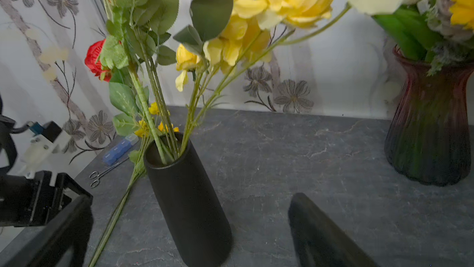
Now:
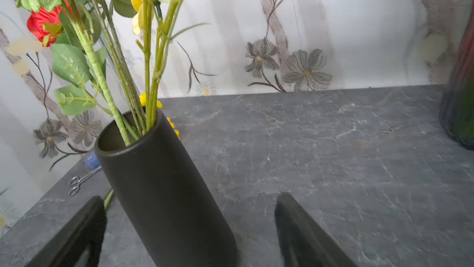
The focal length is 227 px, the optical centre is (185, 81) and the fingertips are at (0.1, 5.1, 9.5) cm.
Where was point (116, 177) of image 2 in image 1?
[158, 183]
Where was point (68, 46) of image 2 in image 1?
[121, 85]
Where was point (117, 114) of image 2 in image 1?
[157, 137]
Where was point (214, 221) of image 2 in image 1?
[220, 217]
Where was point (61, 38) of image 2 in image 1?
[115, 77]
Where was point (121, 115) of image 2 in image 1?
[158, 137]
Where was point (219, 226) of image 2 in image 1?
[222, 220]
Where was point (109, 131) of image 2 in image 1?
[151, 149]
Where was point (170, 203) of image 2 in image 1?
[192, 202]
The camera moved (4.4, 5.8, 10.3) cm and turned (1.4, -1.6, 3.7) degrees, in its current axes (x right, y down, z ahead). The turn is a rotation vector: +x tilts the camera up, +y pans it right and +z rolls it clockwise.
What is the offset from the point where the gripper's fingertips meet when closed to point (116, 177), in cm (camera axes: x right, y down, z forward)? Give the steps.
Same point in image 1: (158, 183)
Lens distortion: small
Without the rotation = (158, 183) rotated by (-1.4, 1.6, -3.7) degrees = (171, 191)
Parallax in x = 171 − 116 = 55 px
Pixels from centre = 171 − 185 = -14 px
Depth = (focal length × move right − pixels from centre × move ahead) ÷ parallax = (227 × 4.4 − (-14) × 10.3) ÷ 55 = (998.8 − (-144.2)) ÷ 55 = 1143 ÷ 55 = 20.8 cm
Right of the camera ≈ -6.4 cm
Down from the camera ≈ 8.2 cm
From the fingertips = (right, down, depth) − fingertips = (-6.4, 8.2, 20.8) − (0.1, 5.1, 9.5) = (-6.5, 3.1, 11.3) cm
Between the fingers? no
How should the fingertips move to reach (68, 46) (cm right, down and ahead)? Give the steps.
Same point in image 1: (121, 85)
Lens distortion: small
Without the rotation = (121, 85) rotated by (-1.4, 1.6, -3.7) degrees = (128, 94)
Parallax in x = 128 − 68 = 60 px
Pixels from centre = 128 − 185 = -57 px
Depth = (focal length × move right − pixels from centre × move ahead) ÷ parallax = (227 × 4.4 − (-57) × 10.3) ÷ 60 = (998.8 − (-587.1)) ÷ 60 = 1585.9 ÷ 60 = 26.4 cm
Right of the camera ≈ -13.7 cm
Down from the camera ≈ -3.8 cm
From the fingertips = (right, down, depth) − fingertips = (-13.7, -3.8, 26.4) − (0.1, 5.1, 9.5) = (-13.8, -8.9, 16.9) cm
Between the fingers? no
